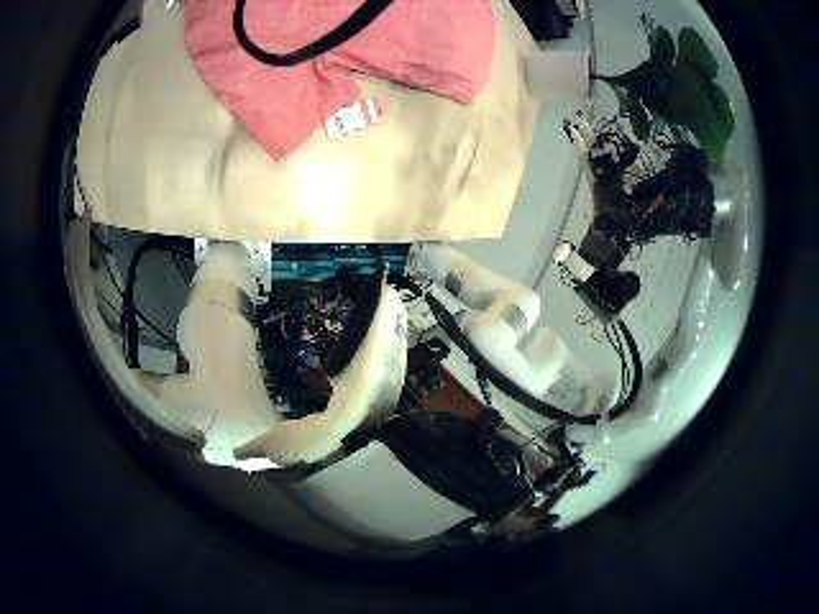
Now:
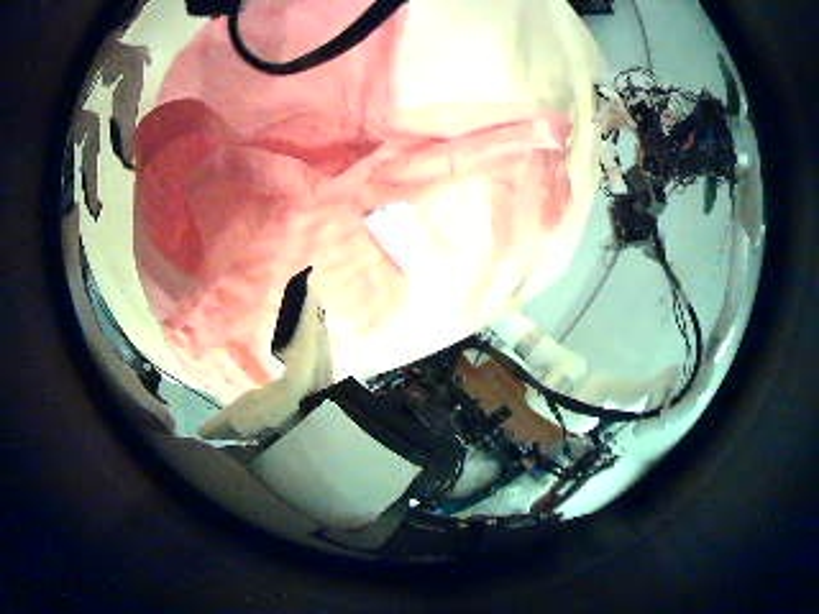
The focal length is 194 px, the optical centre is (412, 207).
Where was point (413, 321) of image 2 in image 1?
[322, 149]
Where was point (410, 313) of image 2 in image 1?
[322, 133]
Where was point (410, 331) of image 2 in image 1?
[317, 168]
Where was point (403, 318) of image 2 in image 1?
[313, 136]
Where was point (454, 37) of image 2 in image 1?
out of view
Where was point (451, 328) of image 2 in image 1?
[365, 206]
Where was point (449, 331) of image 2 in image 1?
[362, 209]
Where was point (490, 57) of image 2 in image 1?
out of view
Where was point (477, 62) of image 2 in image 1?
out of view
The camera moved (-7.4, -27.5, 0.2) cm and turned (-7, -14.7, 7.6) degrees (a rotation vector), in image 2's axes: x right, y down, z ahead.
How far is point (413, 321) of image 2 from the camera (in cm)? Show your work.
Same point in image 1: (322, 149)
Lens distortion: too large to triangulate
Depth ≈ 26.9 cm
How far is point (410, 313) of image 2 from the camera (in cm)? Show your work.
Same point in image 1: (322, 133)
Lens distortion: too large to triangulate
Depth ≈ 25.8 cm
